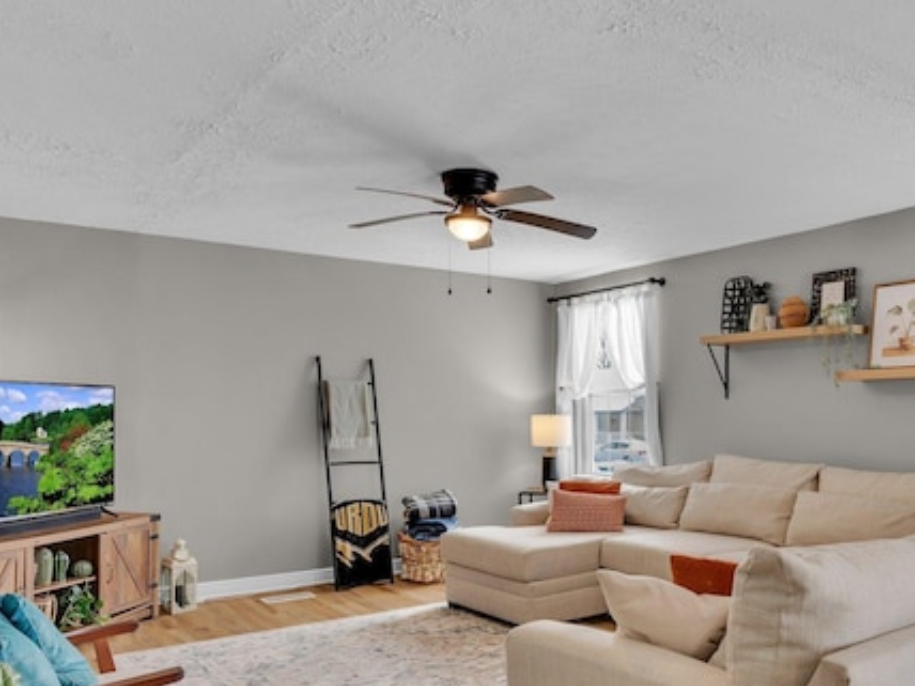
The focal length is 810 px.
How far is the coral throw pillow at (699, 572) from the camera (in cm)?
236.3
